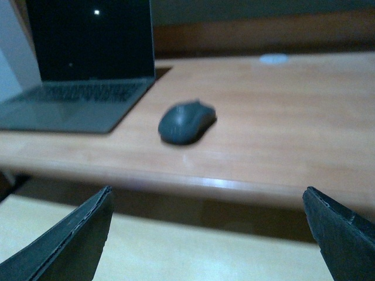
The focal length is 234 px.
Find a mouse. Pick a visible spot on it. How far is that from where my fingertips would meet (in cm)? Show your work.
Where the fingertips would meet: pixel (205, 195), depth ≈ 10.0 cm
Mouse: pixel (186, 122), depth ≈ 29.3 cm
Ahead = object depth − fingertip depth = 29.3 − 10.0 = 19.3 cm
Right of the fingertips ≈ -1.0 cm
Down from the fingertips ≈ -4.8 cm
Total distance = √(ahead² + right² + down²) = √(19.3² + (-1.0)² + (-4.8)²) = 19.9 cm
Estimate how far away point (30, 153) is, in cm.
31.8
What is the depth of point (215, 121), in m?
0.353
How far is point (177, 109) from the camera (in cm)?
30.3
